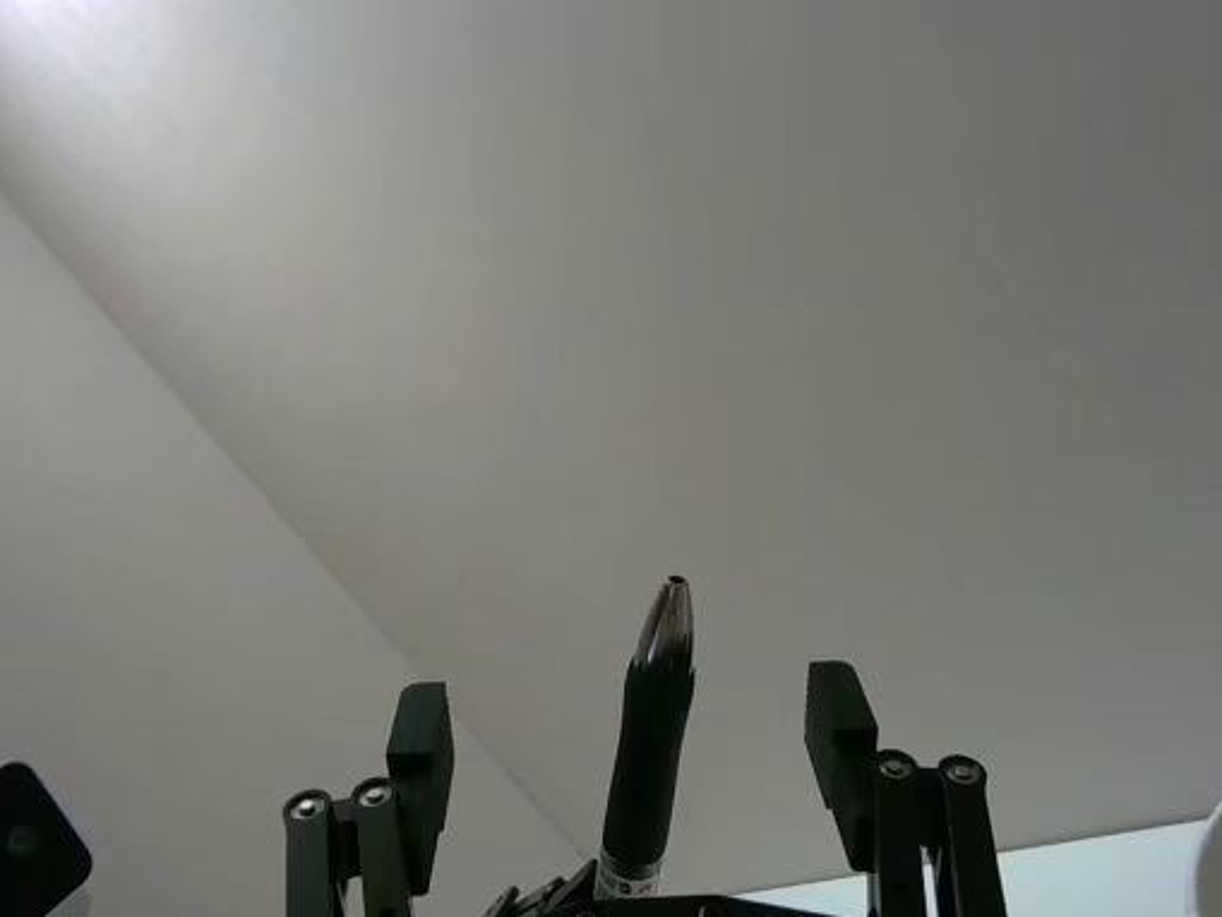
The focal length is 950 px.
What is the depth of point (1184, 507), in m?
0.353
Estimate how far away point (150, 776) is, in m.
0.754
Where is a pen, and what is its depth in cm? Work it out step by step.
Pixel: (651, 721)
Edge pixels: (619, 733), (683, 744)
Span in pixels = sqrt((683 - 619)**2 + (744 - 733)**2) = 65 px
Actual span ~ 1.1 cm
Depth = focal length * actual span / span in pixels = 950 * 1.1 / 65 = 16.1 cm
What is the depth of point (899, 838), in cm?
14.2
